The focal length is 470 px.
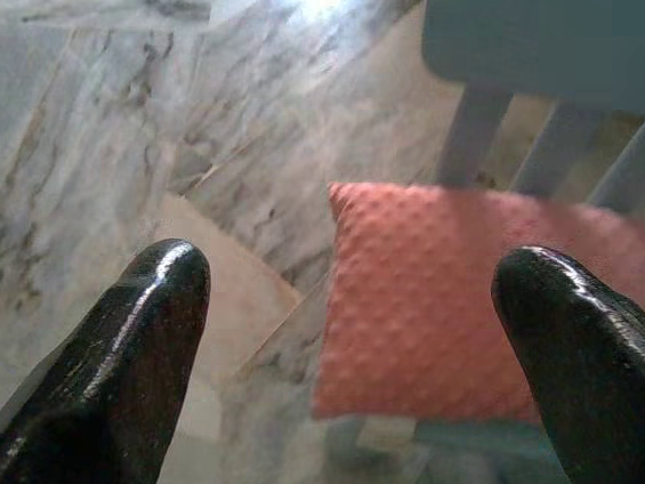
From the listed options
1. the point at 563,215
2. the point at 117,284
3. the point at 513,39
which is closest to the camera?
the point at 117,284

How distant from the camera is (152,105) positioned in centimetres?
102.2

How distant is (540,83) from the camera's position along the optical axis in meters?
0.41

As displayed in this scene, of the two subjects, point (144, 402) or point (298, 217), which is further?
point (298, 217)

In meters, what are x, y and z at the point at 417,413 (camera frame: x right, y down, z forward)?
(0.081, 0.147, 0.398)

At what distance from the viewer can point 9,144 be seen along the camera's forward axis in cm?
96.0

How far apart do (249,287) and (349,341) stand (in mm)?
438

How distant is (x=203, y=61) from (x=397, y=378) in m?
0.94

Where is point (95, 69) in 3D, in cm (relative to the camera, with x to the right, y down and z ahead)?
(-52.4, -39.9, 106.7)

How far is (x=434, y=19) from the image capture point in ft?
1.28

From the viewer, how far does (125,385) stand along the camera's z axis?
0.208 ft

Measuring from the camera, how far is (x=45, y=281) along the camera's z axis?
0.83 metres

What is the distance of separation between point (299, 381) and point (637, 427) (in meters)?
0.73

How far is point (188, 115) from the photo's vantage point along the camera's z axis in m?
1.01

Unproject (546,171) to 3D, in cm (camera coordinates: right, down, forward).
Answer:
(23.9, -7.5, 49.5)

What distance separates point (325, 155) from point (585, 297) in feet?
3.02

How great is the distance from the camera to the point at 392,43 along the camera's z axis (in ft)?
3.78

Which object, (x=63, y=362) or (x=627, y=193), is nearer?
(x=63, y=362)

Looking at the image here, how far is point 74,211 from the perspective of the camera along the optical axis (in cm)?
89.5

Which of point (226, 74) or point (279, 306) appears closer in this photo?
point (279, 306)

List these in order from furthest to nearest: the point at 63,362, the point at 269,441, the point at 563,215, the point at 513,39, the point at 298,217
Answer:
the point at 298,217, the point at 269,441, the point at 563,215, the point at 513,39, the point at 63,362

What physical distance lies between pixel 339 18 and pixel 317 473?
1043 millimetres

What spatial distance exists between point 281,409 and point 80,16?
3.496 ft
